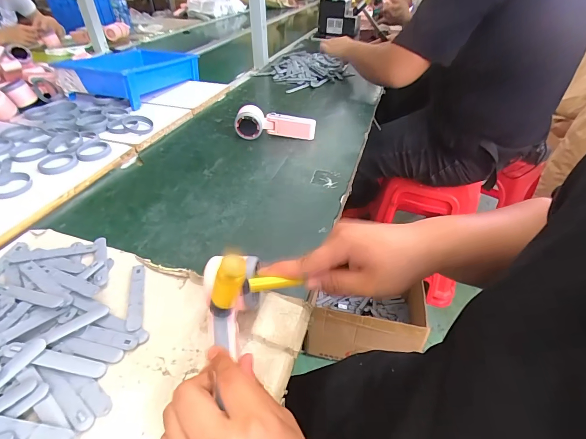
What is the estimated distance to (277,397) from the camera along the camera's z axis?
0.297 meters

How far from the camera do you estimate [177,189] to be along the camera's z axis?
539 millimetres

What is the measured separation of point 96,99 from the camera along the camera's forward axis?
77.2cm

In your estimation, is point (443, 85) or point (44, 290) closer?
point (44, 290)

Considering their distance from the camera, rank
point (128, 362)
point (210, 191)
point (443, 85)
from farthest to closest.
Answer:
point (443, 85) > point (210, 191) > point (128, 362)

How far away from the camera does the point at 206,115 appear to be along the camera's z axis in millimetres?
762

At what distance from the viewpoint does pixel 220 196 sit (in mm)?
533

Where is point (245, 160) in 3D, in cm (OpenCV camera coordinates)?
(-9.3, -11.6, 62.7)

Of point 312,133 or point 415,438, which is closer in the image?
point 415,438

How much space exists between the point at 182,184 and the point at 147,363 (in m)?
0.314

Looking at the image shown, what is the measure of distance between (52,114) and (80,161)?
23.4 cm

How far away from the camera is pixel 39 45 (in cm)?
136.5

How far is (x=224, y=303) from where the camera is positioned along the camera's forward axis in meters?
0.285

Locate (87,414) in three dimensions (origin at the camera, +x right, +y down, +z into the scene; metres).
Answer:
(-0.177, 0.167, 0.276)

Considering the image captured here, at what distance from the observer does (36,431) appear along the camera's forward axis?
0.258 meters

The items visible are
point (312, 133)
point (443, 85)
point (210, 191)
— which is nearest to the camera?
point (210, 191)

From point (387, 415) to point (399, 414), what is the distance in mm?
17

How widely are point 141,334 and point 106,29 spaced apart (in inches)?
63.15

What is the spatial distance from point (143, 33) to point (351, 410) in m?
1.982

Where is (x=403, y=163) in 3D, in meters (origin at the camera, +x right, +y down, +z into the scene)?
(0.320, -0.161, 0.934)

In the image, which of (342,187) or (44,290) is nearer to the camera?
(44,290)

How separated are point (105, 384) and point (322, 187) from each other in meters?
0.400

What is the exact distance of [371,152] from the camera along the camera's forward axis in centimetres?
94.3
